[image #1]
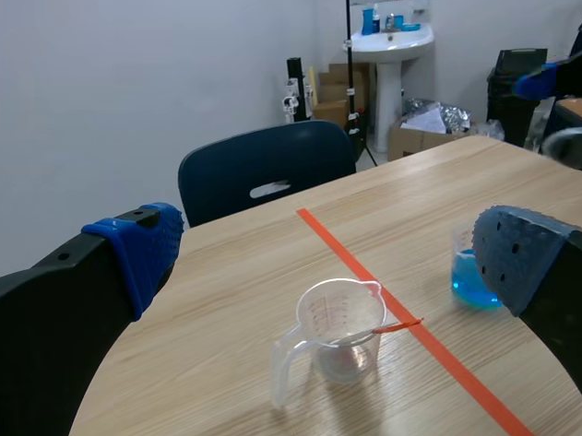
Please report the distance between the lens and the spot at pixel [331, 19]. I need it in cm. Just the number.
256.2
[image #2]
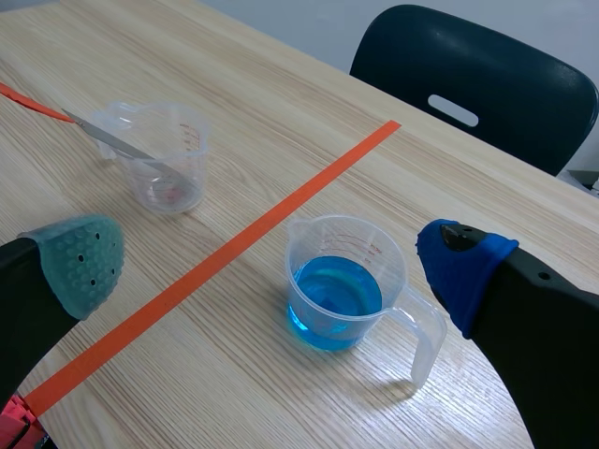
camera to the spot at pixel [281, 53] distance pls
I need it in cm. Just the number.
66.2
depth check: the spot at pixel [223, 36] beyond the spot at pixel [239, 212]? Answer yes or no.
Yes
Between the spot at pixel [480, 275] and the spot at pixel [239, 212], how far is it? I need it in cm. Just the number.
34.3
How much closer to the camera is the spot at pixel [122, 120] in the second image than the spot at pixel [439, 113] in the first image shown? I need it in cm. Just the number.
210.0
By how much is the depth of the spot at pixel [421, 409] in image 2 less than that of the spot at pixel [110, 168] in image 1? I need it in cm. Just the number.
86.9
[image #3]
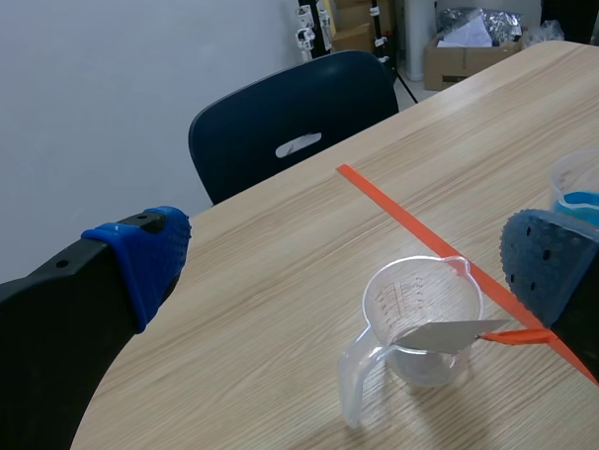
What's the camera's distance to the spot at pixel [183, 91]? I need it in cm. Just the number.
130.8
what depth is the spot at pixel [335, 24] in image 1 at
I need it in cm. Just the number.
257.8
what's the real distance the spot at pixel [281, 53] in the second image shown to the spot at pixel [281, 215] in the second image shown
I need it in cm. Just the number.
38.6
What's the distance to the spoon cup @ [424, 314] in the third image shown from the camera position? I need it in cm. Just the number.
36.9
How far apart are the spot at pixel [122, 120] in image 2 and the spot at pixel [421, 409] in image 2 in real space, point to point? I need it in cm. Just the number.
38.7
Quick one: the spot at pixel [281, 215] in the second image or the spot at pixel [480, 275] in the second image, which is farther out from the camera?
spot at pixel [281, 215] in the second image
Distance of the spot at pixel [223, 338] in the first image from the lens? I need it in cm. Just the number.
47.1
